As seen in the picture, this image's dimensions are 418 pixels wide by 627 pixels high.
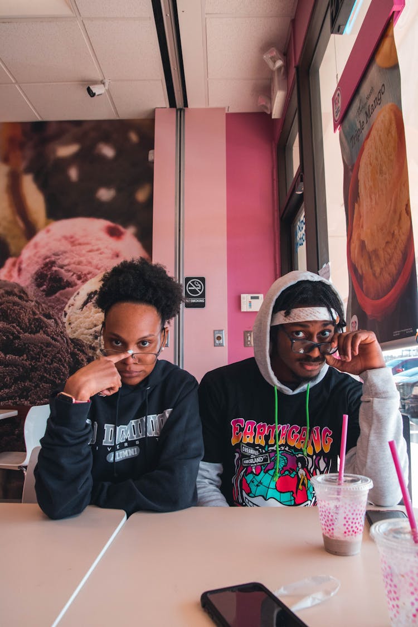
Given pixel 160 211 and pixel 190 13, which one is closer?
pixel 190 13

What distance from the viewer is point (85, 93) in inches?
138

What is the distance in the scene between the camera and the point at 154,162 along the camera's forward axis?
3.71m

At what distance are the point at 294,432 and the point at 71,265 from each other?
2887mm

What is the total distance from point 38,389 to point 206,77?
282 cm

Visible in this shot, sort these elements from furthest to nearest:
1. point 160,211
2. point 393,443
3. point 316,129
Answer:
point 160,211
point 316,129
point 393,443

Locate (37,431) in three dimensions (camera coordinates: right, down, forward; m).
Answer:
(-1.07, 0.73, 2.68)

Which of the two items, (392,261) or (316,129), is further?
(316,129)

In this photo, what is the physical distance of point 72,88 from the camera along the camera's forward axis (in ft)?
11.3

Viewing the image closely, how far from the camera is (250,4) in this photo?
2691 millimetres

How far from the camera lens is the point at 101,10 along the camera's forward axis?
2742 mm

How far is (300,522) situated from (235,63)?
321 cm

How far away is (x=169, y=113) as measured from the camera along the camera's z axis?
372 cm

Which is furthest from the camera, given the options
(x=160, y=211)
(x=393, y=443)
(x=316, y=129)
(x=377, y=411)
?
(x=160, y=211)

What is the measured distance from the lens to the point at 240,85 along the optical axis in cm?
340

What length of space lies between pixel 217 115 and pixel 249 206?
862 mm

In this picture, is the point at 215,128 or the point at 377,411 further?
the point at 215,128

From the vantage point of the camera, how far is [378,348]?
1187 mm

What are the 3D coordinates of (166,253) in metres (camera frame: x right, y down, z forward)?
(-0.35, -0.50, 3.57)

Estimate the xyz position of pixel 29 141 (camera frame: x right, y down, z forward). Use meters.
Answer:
(-1.62, -1.55, 3.88)

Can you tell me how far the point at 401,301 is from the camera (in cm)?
125

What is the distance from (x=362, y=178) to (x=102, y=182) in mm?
2773

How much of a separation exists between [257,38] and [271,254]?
155cm
